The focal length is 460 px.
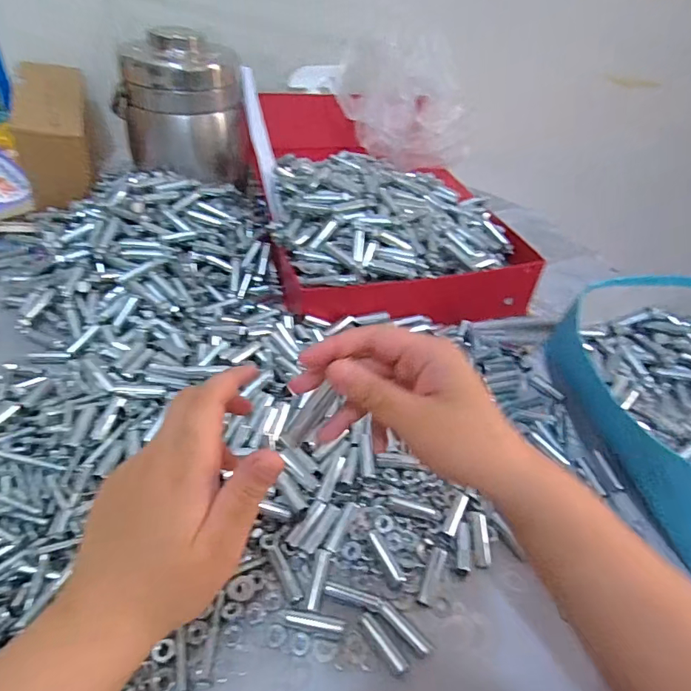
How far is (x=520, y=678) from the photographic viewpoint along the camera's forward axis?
0.296 metres

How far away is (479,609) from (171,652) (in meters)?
0.207

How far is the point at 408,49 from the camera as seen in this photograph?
757 mm

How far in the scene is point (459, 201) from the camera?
2.151 ft

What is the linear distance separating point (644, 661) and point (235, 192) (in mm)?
638

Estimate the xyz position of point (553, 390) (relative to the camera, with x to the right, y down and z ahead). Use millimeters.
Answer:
(219, 48, 488)

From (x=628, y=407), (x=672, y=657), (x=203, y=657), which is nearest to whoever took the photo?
(x=672, y=657)

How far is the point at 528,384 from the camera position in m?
0.493

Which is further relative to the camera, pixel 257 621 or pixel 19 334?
pixel 19 334

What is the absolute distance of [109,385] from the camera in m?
0.414

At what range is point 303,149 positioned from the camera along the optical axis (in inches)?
28.24

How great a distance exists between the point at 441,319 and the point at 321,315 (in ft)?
0.511

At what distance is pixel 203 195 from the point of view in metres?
0.609

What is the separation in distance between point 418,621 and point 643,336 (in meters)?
0.419

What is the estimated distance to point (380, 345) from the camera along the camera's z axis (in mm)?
243

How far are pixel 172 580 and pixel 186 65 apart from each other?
0.602 meters

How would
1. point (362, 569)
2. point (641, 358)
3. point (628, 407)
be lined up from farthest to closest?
point (641, 358) → point (628, 407) → point (362, 569)

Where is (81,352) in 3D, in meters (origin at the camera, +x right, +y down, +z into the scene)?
(-0.267, 0.007, 0.467)

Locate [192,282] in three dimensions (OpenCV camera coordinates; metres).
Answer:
(-0.179, -0.074, 0.540)

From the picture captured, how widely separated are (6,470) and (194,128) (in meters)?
0.468

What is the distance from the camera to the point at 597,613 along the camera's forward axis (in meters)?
0.235

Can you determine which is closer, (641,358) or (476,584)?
(476,584)

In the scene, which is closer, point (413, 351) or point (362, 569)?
point (413, 351)
